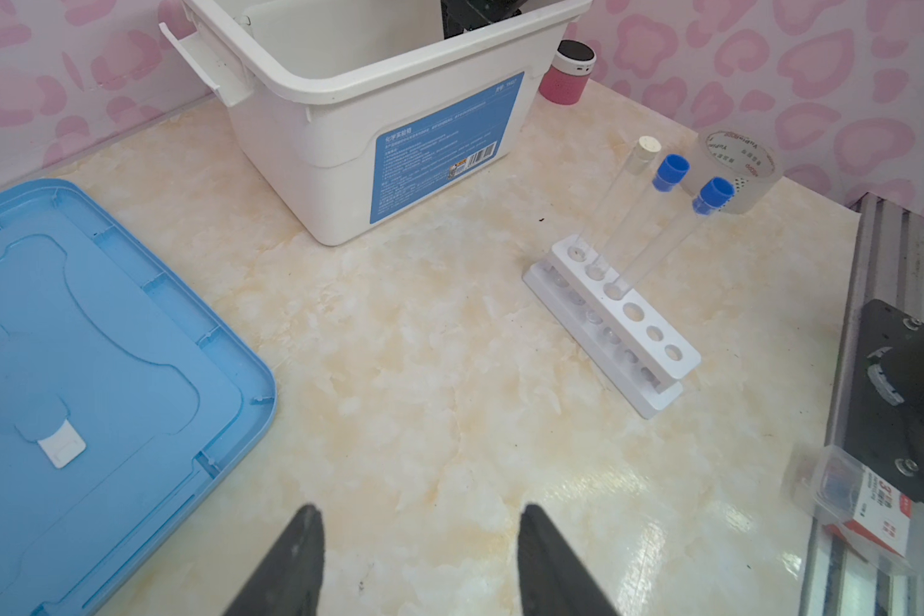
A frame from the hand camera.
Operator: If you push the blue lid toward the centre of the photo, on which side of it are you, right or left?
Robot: left
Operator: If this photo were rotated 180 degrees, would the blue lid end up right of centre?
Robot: yes
